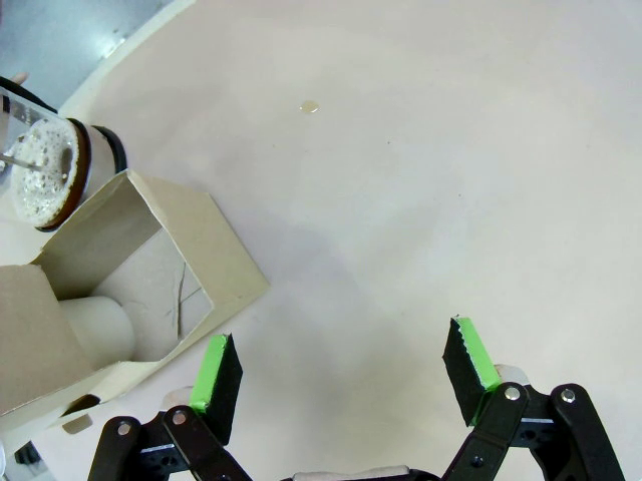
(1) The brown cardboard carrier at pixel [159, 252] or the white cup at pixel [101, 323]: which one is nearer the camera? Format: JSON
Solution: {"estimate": "white cup"}
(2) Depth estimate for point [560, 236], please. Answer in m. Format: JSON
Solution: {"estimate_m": 0.216}
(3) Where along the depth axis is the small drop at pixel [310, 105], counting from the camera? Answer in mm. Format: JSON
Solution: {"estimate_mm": 247}
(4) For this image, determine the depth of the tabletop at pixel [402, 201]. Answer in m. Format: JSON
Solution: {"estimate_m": 0.235}
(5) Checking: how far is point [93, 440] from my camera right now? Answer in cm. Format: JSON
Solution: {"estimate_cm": 26.7}
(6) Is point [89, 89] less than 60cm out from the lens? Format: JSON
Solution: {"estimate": true}
